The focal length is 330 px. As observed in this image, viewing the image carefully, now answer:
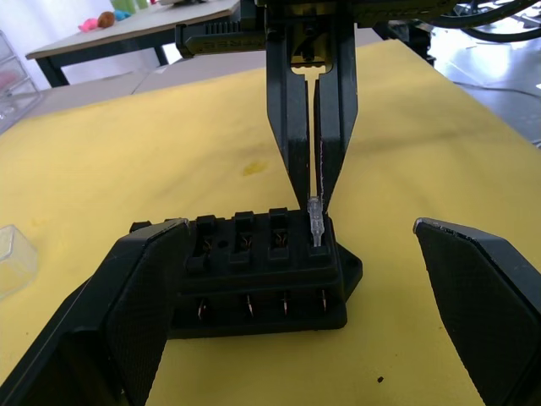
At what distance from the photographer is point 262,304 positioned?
4.85 inches

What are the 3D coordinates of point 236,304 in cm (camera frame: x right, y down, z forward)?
(-1.1, 3.9, 12.4)

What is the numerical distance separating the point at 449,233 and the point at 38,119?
512 mm

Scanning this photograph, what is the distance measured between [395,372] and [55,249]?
19.4cm

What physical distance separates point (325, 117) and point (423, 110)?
15.6 cm

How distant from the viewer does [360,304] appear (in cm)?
12.8

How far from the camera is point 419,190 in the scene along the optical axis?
0.17m

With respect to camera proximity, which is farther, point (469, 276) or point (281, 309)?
point (281, 309)

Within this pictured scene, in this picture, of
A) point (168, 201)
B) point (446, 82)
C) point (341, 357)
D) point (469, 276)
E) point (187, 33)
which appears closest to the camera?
point (469, 276)

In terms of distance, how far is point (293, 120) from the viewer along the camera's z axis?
0.12 m

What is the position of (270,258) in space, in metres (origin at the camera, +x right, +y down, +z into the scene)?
(0.001, 0.020, 0.116)

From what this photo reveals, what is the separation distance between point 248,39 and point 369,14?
1.99 inches

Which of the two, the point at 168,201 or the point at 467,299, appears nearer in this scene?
the point at 467,299

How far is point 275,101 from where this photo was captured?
0.409ft

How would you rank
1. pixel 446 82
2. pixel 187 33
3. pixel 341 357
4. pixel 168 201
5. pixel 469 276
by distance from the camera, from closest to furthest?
pixel 469 276, pixel 341 357, pixel 187 33, pixel 168 201, pixel 446 82

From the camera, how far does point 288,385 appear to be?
0.359 feet

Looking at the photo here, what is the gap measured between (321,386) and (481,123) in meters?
0.20

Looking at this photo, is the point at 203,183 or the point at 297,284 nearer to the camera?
the point at 297,284

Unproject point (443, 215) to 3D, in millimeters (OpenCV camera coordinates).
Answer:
(83, 7, 153)

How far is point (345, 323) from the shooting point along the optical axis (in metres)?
0.12

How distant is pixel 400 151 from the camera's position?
0.20 metres

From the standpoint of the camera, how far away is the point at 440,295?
8.7 cm

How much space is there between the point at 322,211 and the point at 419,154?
0.11 meters
